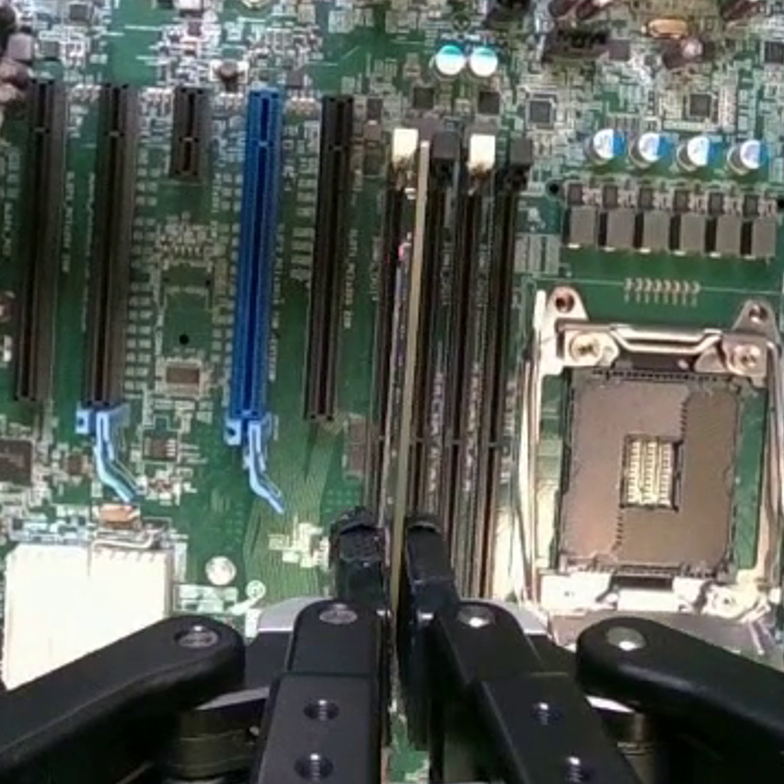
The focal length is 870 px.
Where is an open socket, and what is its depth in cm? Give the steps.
Location: (669, 452)
Edges: (654, 325), (665, 610)
Apparent span = √((665 − 654)² + (610 − 325)²) = 285 px
Real span ≈ 8.2 cm
Distance from the camera = focal length × real span / apparent span = 870 × 8.2 / 285 = 25.0 cm
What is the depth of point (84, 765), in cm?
8.7
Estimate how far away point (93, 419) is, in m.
0.233
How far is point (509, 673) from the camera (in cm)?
9.6
